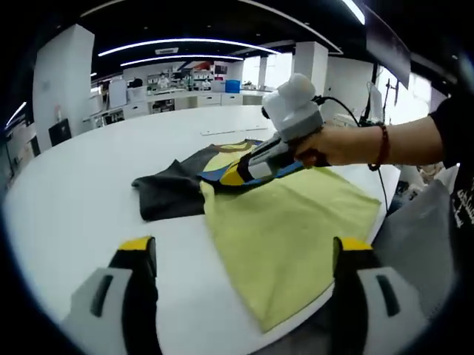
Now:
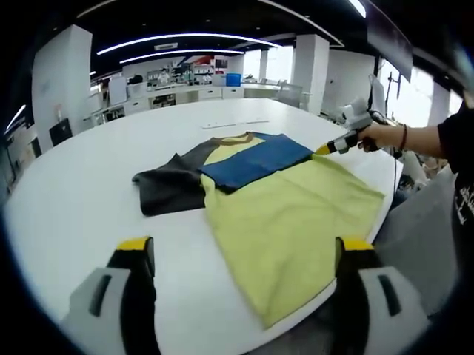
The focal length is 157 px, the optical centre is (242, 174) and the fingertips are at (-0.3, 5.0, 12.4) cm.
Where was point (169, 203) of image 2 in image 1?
[168, 209]
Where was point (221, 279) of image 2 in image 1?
[219, 283]
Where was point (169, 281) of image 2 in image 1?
[171, 283]
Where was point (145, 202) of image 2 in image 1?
[145, 207]
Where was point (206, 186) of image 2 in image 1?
[205, 193]
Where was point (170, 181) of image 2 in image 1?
[170, 187]
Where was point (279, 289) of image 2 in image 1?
[277, 293]
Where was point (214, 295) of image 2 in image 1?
[213, 298]
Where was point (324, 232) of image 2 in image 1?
[320, 238]
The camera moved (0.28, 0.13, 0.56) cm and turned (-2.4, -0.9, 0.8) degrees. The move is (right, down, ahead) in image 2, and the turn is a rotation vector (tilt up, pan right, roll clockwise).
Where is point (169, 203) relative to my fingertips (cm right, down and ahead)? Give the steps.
Match in image 1: (168, 209)
Lens distortion: small
With the camera's turn undone = (168, 209) rotated by (2.4, 0.9, -0.8) degrees = (172, 203)
Parallax in x = 172 − 169 = 3 px, too small to triangulate
Depth by eye ≈ 24.4 cm
Right of the camera ≈ -12.7 cm
Down from the camera ≈ 5.0 cm
From the fingertips = (right, down, depth) − fingertips = (-12.7, 5.0, 24.4) − (-0.3, 5.0, 12.4) = (-12.4, 0.0, 12.0) cm
Between the fingers? no
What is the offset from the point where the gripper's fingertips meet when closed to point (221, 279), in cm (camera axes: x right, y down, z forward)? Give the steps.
Match in image 1: (219, 283)
Lens distortion: too large to triangulate
Depth by eye ≈ 15.2 cm
Right of the camera ≈ -2.6 cm
Down from the camera ≈ 12.4 cm
From the fingertips = (right, down, depth) − fingertips = (-2.6, 12.4, 15.2) − (-0.3, 5.0, 12.4) = (-2.3, 7.4, 2.8) cm
Between the fingers? no
